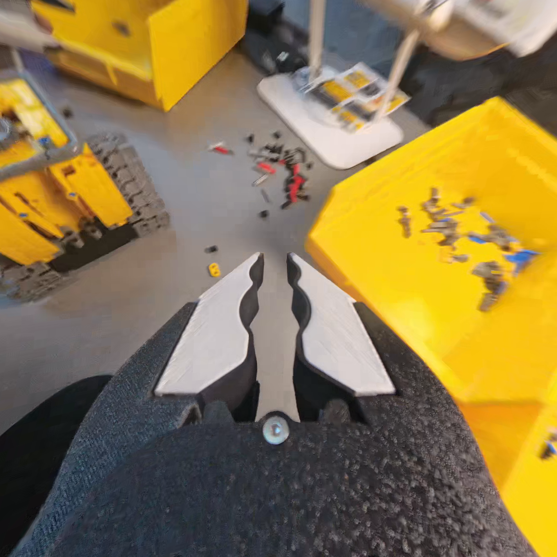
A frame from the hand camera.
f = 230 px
how far is the spot at pixel (410, 269) from the spot at pixel (121, 380) in real life
Reply in plain English. Straight-line distance, the spot at pixel (121, 380) to the spot at pixel (410, 269): 31.4 centimeters.
What's the range from the camera to the spot at pixel (424, 20)? Use a full sentence. Relative to the camera, the spot at pixel (424, 20) sits at a depth of 21.7 centimeters.
Please report the distance between the lens and the spot at pixel (121, 380). Use a full sentence. In camera coordinates, the spot at pixel (121, 380) has a depth of 6.5 centimeters.
What's the z-distance of the spot at pixel (336, 151) from the camera? Use a full sentence. From the viewpoint of this photo, the spot at pixel (336, 151) is 35.9 centimeters away.
quick q: the spot at pixel (291, 233) farther from cam than the spot at pixel (21, 201)? Write 1 for yes and 0 for no. 1
Say how far the spot at pixel (21, 201) is from the spot at pixel (336, 151). Use a full sentence. The distance of the spot at pixel (21, 201) from the spot at pixel (336, 151) is about 36.2 centimeters.
20 centimeters — is the spot at pixel (182, 72) closer than that to the camera? Write 1 for yes and 0 for no. 0
camera to the spot at pixel (410, 269) distance pls
Use a full sentence. The range from the camera to the spot at pixel (410, 269) is 29.5 centimeters.
